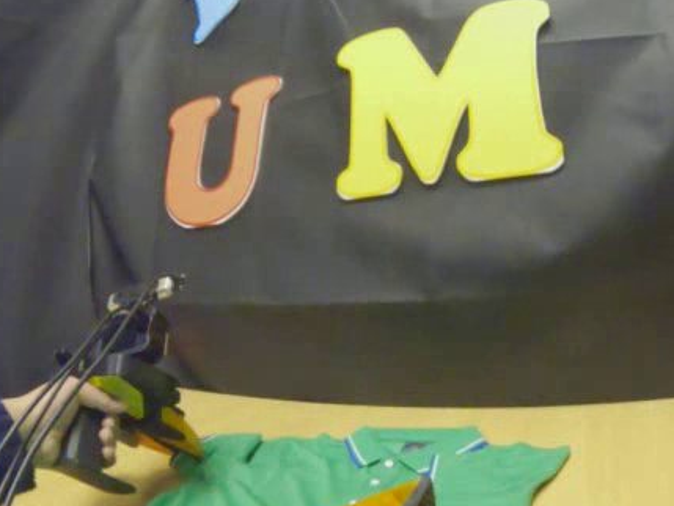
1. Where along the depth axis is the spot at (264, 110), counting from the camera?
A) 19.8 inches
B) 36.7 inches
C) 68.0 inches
B) 36.7 inches
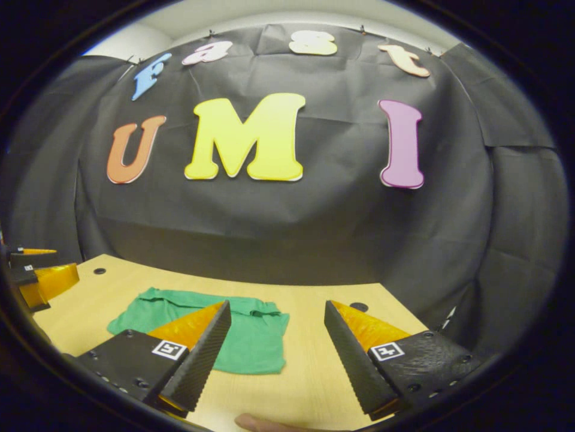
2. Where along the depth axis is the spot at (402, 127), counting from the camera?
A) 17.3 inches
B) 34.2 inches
A) 17.3 inches
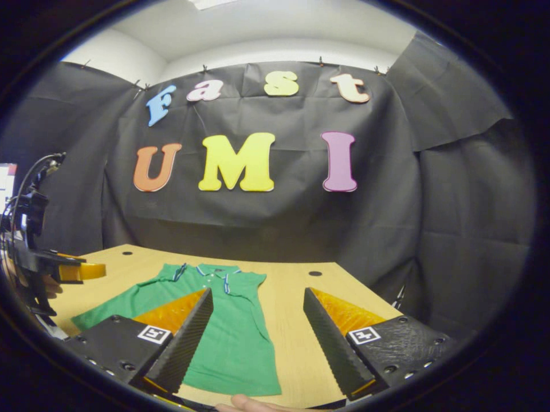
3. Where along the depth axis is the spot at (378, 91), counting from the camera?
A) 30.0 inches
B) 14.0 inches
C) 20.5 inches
A) 30.0 inches
